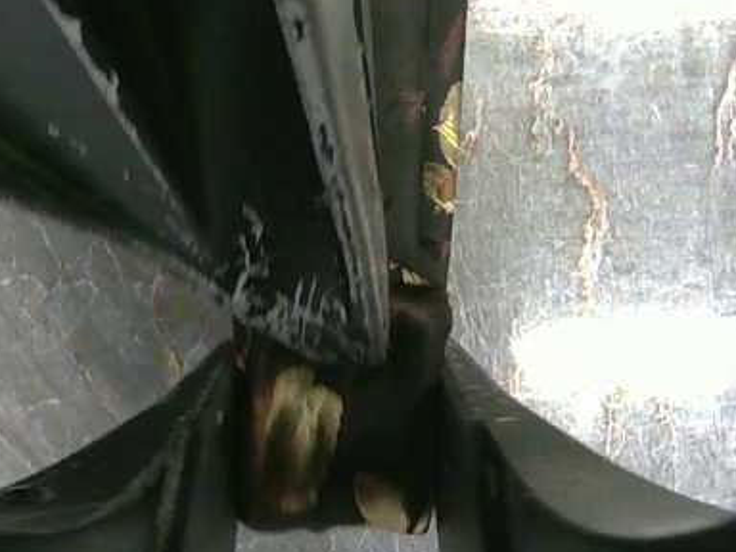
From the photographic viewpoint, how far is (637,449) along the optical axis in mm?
157

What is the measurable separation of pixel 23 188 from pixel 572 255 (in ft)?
0.331

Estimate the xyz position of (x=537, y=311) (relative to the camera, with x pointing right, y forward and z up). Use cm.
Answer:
(3.4, 15.2, -0.7)

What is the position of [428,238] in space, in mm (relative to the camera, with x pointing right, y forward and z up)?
(11, 139, 7)

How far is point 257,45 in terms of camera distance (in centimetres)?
7.8

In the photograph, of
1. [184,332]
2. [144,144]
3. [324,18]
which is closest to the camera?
[324,18]

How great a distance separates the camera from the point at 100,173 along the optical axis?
3.72 inches

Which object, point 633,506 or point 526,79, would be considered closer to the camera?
point 633,506

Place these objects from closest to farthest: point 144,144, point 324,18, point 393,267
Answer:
1. point 324,18
2. point 144,144
3. point 393,267

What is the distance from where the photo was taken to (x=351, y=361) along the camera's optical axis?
4.76 inches

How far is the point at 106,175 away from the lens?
95mm

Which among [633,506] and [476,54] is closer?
[633,506]

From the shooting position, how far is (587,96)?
0.143 m

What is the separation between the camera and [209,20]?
0.252 feet

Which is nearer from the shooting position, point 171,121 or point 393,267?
point 171,121

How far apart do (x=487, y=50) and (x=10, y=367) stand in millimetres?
119

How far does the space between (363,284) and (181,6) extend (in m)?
0.045

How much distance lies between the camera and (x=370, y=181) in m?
0.095

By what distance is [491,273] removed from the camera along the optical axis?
151 millimetres

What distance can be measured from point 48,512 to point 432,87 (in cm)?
9.4

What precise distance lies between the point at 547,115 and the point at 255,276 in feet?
0.228

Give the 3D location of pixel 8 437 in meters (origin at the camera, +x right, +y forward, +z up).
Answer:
(-0.079, 0.163, -0.036)
